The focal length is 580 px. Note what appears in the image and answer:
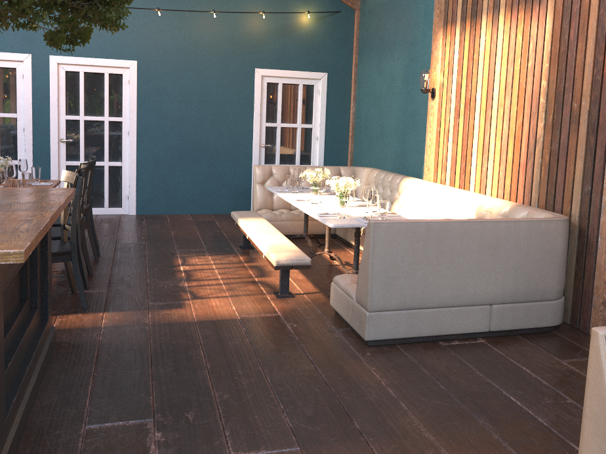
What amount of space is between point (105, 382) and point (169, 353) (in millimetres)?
501

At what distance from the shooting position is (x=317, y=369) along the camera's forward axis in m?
3.60

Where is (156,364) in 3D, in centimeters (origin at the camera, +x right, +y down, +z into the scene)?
(-88, 83, 358)

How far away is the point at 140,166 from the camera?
27.5 ft

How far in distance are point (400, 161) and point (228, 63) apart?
2989mm

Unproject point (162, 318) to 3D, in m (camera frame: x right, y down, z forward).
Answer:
(-1.03, 0.67, 4.35)

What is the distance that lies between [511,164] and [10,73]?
654 cm

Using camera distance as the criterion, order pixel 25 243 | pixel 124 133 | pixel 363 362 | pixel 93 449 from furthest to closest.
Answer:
1. pixel 124 133
2. pixel 363 362
3. pixel 93 449
4. pixel 25 243

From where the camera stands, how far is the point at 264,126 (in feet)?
28.8

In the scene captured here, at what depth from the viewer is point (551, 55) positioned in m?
4.58

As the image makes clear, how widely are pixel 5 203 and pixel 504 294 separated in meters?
3.25

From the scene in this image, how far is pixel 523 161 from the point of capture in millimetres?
4987

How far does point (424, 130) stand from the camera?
22.4ft

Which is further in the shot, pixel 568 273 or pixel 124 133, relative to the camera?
pixel 124 133

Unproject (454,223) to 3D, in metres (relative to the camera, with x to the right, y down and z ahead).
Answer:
(1.03, -0.02, 3.96)

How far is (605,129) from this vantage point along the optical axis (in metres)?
4.09

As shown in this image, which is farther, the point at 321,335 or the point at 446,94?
the point at 446,94

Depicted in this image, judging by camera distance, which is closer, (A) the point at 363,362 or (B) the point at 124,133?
(A) the point at 363,362

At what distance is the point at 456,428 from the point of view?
298 centimetres

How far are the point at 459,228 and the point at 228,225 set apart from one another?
4.54 m

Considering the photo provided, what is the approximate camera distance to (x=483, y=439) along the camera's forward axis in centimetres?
289

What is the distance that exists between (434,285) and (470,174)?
2189 millimetres

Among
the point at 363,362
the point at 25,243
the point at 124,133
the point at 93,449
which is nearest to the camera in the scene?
the point at 25,243
